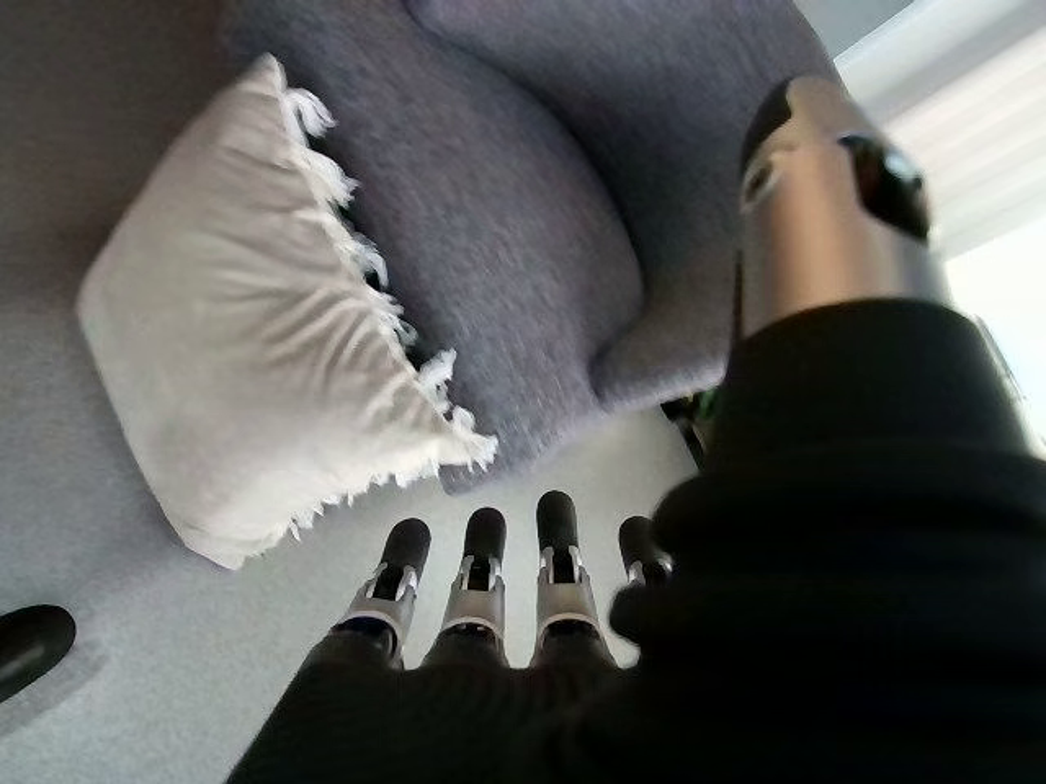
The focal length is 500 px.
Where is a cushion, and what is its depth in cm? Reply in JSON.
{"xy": [267, 392], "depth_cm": 47.0}
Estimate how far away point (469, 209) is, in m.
0.609
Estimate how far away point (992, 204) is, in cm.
139.9
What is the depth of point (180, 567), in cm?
63.8
